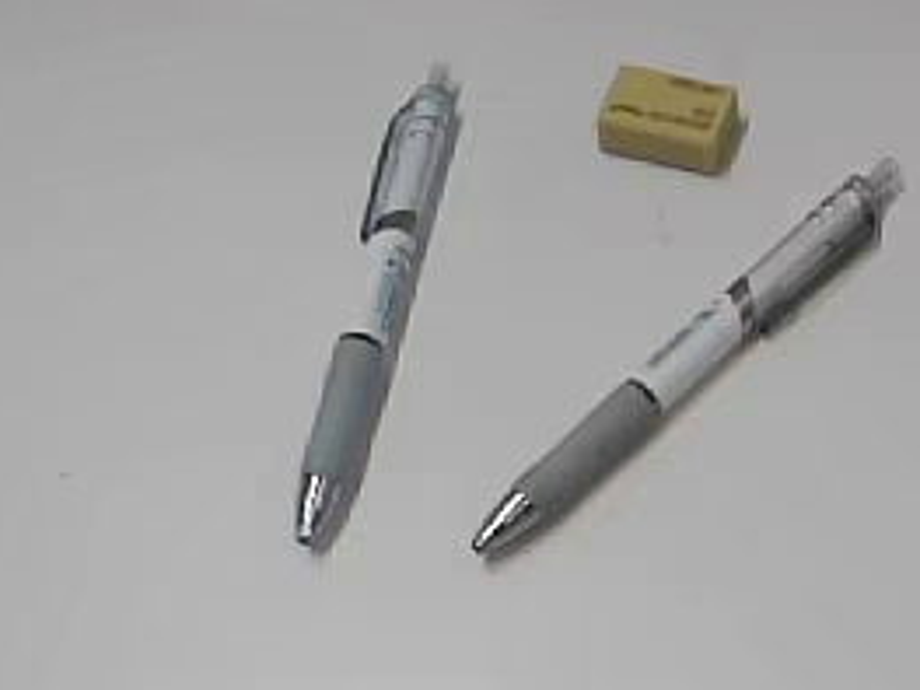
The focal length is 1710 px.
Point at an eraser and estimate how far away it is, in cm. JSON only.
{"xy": [659, 117], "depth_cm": 43.4}
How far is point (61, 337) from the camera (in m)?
0.42
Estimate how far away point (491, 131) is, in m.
0.45
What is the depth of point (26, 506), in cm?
39.4
